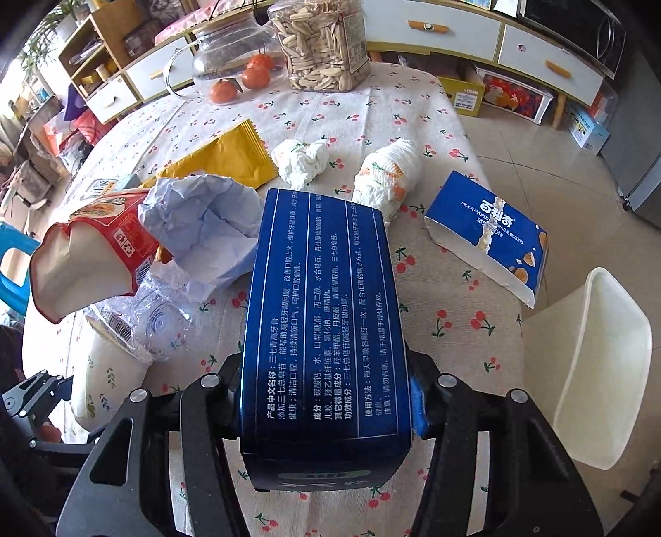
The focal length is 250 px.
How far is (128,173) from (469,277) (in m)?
0.40

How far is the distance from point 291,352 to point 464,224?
0.13 metres

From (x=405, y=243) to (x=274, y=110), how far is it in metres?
0.22

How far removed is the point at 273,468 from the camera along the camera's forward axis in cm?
6.1

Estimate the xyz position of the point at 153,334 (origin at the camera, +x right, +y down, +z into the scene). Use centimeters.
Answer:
(-11.0, 4.0, 12.8)

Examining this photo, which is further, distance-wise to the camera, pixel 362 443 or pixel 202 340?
pixel 202 340

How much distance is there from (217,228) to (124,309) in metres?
0.08

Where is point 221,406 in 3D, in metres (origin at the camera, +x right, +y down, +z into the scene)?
(-0.035, 0.044, 0.068)

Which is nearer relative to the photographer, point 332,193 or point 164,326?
point 164,326

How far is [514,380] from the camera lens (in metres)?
0.12

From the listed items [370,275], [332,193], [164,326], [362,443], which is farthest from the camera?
[332,193]

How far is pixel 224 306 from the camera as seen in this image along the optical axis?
0.531ft

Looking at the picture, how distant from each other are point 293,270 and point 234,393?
0.167 ft

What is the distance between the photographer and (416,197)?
17.9 centimetres

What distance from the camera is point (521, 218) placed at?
5.76 inches

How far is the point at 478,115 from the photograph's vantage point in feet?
2.14

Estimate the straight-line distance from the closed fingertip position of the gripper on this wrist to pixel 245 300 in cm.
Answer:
6.7

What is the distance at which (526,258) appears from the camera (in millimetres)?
135

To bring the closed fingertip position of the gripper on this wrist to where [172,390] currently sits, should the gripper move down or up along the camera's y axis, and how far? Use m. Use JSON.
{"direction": "down", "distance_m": 0.051}

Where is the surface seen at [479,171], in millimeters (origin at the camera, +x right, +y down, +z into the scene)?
(132, -88, 188)

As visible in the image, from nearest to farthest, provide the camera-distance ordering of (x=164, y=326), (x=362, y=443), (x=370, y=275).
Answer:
1. (x=362, y=443)
2. (x=370, y=275)
3. (x=164, y=326)

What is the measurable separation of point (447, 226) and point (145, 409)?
177 mm

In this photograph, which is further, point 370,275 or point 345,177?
point 345,177

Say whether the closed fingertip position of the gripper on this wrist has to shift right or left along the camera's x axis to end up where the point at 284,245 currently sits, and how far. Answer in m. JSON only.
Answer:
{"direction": "left", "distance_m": 0.020}

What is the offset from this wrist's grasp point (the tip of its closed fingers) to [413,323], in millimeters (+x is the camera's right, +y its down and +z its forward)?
(49, -4, 16)

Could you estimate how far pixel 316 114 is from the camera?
22.9 centimetres

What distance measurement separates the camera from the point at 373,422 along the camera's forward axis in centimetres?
7.0
